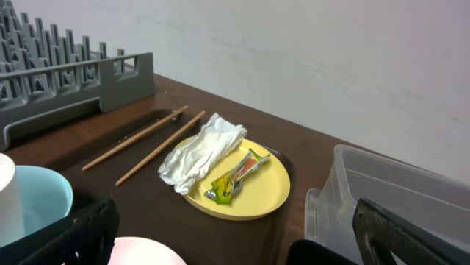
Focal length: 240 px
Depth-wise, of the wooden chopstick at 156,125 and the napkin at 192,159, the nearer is the napkin.
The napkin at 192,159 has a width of 5.5 centimeters.
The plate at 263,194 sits 35.0 centimeters from the camera.
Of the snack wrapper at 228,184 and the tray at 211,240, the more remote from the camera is the snack wrapper.
